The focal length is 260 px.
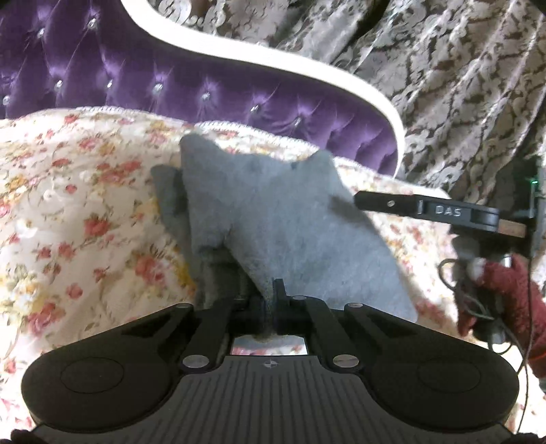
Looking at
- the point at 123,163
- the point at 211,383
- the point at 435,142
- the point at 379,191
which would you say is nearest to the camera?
the point at 211,383

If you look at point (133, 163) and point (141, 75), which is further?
point (141, 75)

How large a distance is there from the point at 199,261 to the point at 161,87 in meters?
0.350

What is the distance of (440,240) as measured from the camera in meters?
0.453

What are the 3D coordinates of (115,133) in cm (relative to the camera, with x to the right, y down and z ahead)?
(-19.5, -12.1, 26.5)

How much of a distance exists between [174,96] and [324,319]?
438 millimetres

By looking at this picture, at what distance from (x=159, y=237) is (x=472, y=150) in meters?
0.924

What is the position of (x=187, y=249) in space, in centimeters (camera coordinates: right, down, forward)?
(-6.4, 1.6, 19.2)

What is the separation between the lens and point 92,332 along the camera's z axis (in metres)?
0.113

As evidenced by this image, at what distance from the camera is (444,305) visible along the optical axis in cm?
27.1

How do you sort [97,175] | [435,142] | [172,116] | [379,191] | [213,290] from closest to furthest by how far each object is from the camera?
[213,290]
[97,175]
[172,116]
[379,191]
[435,142]

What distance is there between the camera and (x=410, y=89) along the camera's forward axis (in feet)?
1.760

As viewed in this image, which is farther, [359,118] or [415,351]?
[359,118]

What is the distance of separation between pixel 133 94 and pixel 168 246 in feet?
1.075

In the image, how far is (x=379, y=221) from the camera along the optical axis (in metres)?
0.387

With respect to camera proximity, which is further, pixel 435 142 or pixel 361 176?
pixel 435 142

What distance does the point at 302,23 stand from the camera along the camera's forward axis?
0.372m

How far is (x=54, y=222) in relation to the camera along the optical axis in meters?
0.149

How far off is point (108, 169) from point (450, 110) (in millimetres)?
828

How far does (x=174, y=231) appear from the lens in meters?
0.199

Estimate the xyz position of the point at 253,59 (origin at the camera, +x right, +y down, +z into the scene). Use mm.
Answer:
(-30, -315, 399)

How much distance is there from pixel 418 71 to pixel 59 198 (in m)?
0.760

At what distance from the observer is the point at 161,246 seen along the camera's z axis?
18.4cm
